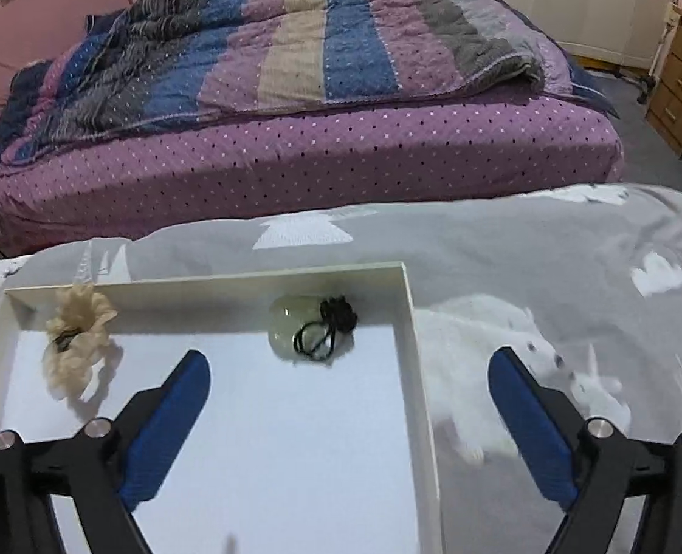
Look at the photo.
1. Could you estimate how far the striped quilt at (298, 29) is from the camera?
96.3 cm.
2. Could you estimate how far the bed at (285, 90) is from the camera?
77.4 cm.
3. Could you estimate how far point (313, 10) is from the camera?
106.3 cm.
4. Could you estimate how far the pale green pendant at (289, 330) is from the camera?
22.6 cm.
